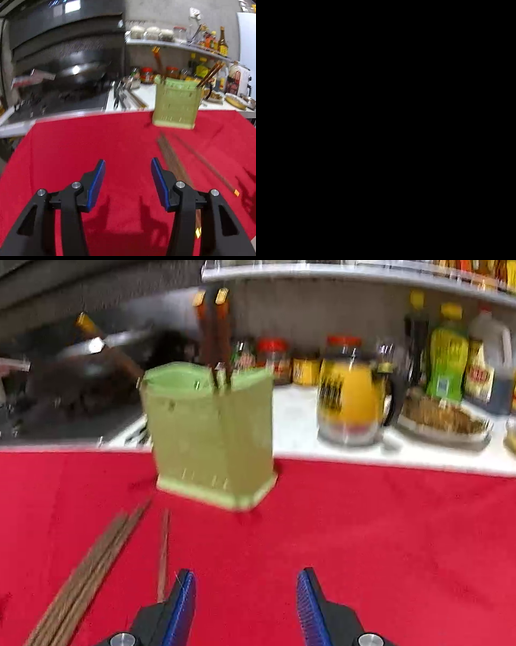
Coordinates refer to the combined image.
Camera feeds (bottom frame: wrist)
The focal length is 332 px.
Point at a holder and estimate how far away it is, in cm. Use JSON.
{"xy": [214, 437], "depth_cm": 32.4}
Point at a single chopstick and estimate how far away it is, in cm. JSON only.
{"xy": [164, 555], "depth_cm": 30.1}
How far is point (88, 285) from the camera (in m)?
0.75
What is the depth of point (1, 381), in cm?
100.3
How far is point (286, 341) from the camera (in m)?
0.72
